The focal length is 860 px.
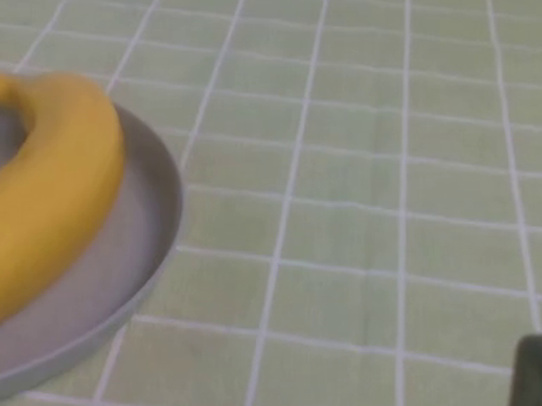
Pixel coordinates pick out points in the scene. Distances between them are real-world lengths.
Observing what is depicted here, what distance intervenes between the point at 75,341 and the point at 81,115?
0.105 metres

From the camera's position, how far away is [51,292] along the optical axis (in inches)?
12.48

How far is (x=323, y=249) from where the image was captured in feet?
1.160

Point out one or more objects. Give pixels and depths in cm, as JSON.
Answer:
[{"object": "grey-blue plate", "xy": [139, 238], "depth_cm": 34.4}]

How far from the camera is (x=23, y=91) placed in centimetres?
37.8

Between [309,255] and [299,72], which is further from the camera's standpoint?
[299,72]

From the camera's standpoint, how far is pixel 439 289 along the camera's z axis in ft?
1.114

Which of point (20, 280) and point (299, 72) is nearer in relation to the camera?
point (20, 280)

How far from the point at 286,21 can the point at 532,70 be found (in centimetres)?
14.5

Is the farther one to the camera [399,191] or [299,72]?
[299,72]

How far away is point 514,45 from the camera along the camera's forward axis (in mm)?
519

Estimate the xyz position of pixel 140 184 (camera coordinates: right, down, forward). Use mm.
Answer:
(-56, -8, 368)

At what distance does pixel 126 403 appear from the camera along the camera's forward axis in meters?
0.283

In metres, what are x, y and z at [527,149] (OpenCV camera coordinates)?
(0.126, -0.026, 0.428)

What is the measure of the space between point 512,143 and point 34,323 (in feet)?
0.824

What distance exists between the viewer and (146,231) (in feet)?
1.137

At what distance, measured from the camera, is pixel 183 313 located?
318mm

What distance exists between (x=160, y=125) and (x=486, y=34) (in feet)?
0.730
